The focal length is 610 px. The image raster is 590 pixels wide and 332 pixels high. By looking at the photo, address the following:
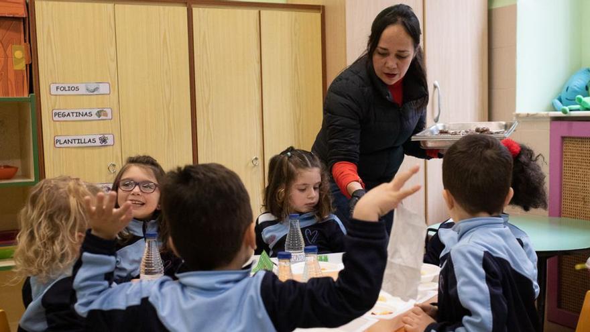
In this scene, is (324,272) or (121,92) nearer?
(324,272)

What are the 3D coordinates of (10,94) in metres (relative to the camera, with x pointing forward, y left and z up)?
(3.11, 1.46, 0.36)

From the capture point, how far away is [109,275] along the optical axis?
1212mm

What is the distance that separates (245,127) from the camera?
370cm

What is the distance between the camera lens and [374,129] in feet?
8.43

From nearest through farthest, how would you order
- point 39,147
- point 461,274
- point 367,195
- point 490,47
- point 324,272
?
point 367,195, point 461,274, point 324,272, point 39,147, point 490,47

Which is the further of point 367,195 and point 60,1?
point 60,1

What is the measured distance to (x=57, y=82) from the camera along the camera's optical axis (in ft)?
10.5

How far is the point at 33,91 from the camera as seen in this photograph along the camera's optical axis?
10.4 feet

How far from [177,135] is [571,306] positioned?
255cm

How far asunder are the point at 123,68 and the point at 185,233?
2435 millimetres

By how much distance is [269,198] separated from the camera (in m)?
2.57

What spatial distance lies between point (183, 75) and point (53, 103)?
73 centimetres

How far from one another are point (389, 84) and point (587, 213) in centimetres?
178

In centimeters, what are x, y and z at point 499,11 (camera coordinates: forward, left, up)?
(426, -144, 109)

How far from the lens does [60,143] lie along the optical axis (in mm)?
3229

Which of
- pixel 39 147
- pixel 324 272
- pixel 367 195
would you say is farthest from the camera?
pixel 39 147

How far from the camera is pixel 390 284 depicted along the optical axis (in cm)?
122

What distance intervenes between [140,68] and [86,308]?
8.00 ft

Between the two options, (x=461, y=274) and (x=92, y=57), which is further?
(x=92, y=57)

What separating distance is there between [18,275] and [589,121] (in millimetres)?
3104

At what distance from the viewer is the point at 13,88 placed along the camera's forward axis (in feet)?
10.2

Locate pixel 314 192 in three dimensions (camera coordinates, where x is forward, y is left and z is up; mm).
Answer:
(2514, -79, -111)
